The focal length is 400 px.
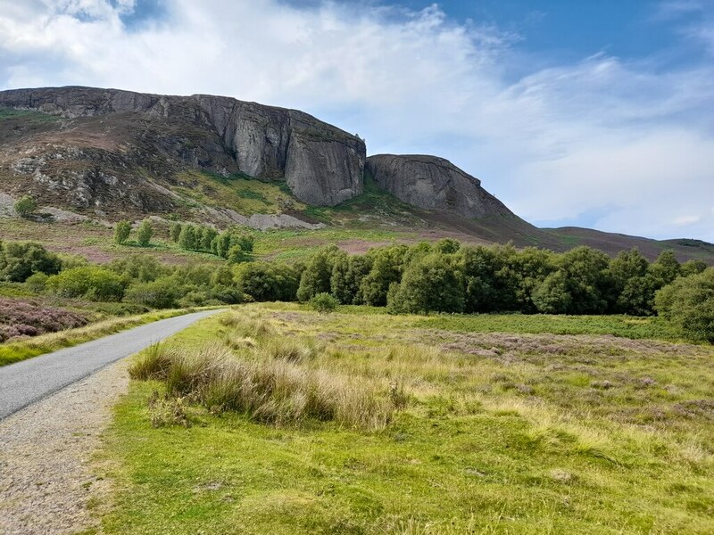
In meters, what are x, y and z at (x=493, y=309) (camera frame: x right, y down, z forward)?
(22.83, 7.07, 66.75)

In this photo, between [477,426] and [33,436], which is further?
[477,426]

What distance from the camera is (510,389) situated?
16609 millimetres

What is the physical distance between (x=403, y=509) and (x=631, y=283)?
244ft

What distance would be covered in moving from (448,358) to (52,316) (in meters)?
23.7

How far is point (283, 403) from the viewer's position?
9.77m

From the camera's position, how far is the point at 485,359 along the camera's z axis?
926 inches

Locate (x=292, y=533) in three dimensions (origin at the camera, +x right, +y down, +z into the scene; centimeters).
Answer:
(-69, 284, 427)

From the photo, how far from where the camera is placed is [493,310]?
66.3m

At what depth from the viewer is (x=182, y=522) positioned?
14.2 ft

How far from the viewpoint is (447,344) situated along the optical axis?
92.9ft

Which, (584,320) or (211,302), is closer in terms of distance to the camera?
(584,320)

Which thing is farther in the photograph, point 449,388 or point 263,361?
point 449,388

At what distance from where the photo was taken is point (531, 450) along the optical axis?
906 centimetres

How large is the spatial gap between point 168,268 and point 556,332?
66.6m

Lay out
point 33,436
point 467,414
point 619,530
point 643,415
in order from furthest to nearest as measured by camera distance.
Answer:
point 643,415 > point 467,414 > point 33,436 > point 619,530

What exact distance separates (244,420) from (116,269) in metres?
67.5

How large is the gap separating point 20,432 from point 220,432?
3194 millimetres

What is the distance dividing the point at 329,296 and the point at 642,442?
51.4 metres

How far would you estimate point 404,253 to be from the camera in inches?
2891

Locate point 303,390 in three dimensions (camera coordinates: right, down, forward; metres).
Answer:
(-1.42, 3.24, 10.50)

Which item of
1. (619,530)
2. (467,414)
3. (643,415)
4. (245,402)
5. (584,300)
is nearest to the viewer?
(619,530)

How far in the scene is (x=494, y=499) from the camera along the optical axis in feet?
19.9
